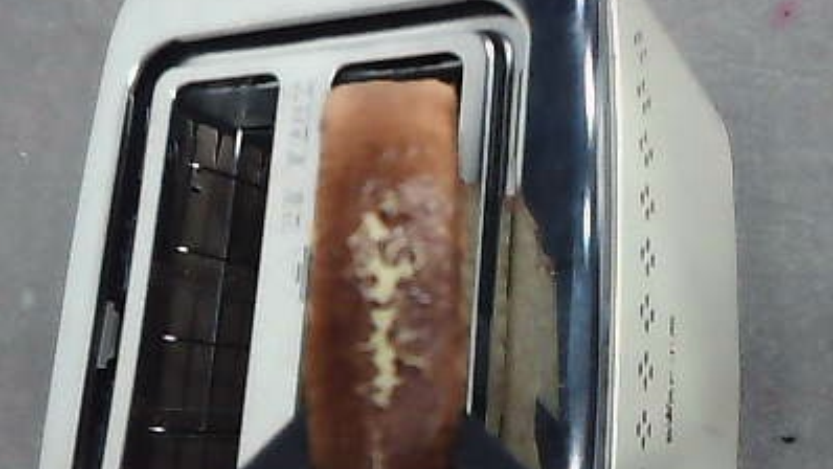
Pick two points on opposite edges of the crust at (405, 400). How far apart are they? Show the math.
Actual size ~ 1.8 cm
Opposite edges: (302, 400), (463, 400)
Size in the image = 463 - 302 = 161 px
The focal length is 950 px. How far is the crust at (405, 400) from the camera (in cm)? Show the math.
Depth = focal length * actual size / size in the image = 950 * 1.8 / 161 = 10.6 cm
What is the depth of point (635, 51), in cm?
23.3
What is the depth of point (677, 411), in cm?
24.9
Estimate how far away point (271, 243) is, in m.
0.25
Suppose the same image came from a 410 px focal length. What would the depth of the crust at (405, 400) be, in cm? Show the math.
Depth = focal length * actual size / size in the image = 410 * 1.8 / 161 = 4.6 cm
